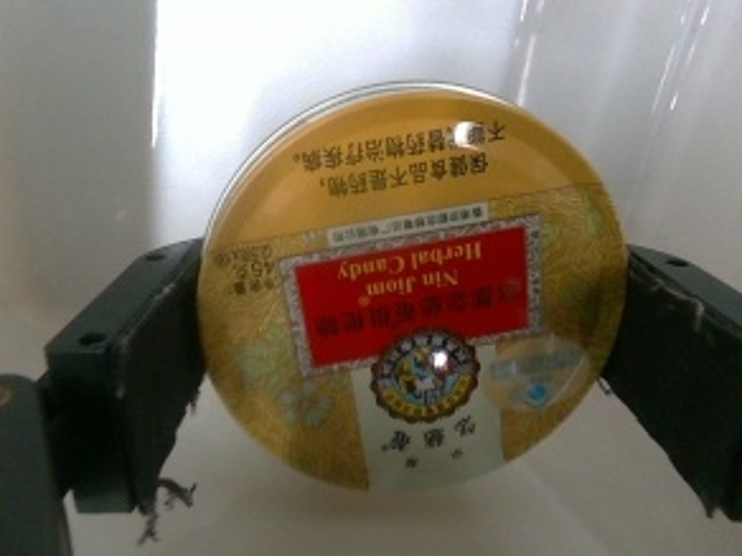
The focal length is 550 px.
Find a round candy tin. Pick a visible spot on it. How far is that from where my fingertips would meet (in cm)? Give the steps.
Where the fingertips would meet: at (393, 283), depth ≈ 11.2 cm
Round candy tin: at (415, 265), depth ≈ 8.1 cm
Forward = object depth − fingertip depth = 8.1 − 11.2 = -3.1 cm
Right of the fingertips ≈ 0.1 cm
Down from the fingertips ≈ -0.4 cm
Straight-line distance = √(forward² + right² + down²) = √((-3.1)² + 0.1² + (-0.4)²) = 3.1 cm
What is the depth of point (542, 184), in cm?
8.0
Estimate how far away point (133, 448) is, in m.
0.069
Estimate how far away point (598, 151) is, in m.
0.137
